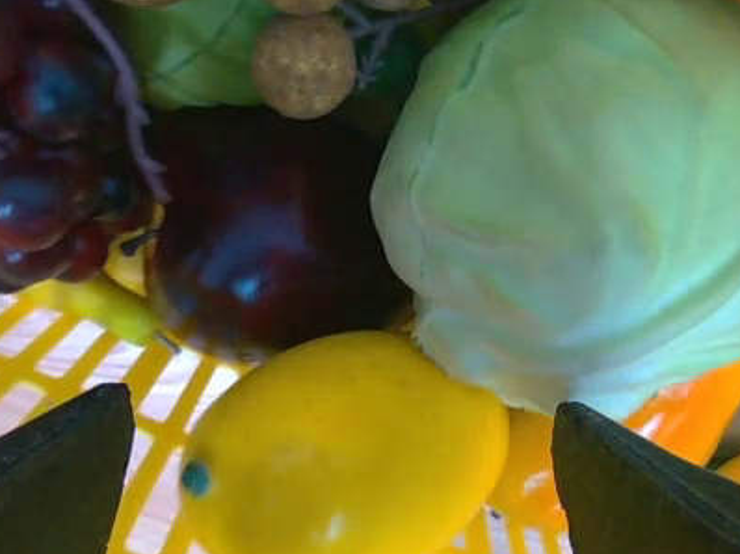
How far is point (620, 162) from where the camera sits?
0.414 feet

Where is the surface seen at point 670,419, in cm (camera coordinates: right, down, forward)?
(8.5, 4.0, 20.6)

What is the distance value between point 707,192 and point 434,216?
0.157 feet

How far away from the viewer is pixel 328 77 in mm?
143

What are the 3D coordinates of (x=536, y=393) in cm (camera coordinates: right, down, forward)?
(3.5, 2.4, 15.2)

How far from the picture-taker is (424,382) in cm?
16.0

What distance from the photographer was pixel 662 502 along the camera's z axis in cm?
9.5

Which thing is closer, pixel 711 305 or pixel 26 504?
pixel 26 504

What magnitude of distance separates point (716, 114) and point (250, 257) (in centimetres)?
10.5

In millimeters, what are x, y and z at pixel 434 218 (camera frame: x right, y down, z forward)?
(12, -11, 140)

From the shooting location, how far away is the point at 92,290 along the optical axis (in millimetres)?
219

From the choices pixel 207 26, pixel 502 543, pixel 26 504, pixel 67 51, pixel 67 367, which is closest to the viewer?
pixel 26 504

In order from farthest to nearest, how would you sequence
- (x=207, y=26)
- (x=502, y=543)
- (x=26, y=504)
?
(x=502, y=543), (x=207, y=26), (x=26, y=504)

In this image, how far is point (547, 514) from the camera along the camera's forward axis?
220 mm

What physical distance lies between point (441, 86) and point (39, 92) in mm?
74

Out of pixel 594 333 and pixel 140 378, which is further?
pixel 140 378

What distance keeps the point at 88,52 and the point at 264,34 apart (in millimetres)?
34

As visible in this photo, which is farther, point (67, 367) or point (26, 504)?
point (67, 367)

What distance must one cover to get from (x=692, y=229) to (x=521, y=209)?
0.030 m

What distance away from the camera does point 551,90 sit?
13.1 centimetres

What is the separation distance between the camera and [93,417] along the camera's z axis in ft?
0.406

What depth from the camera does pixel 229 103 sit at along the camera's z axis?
0.584 feet
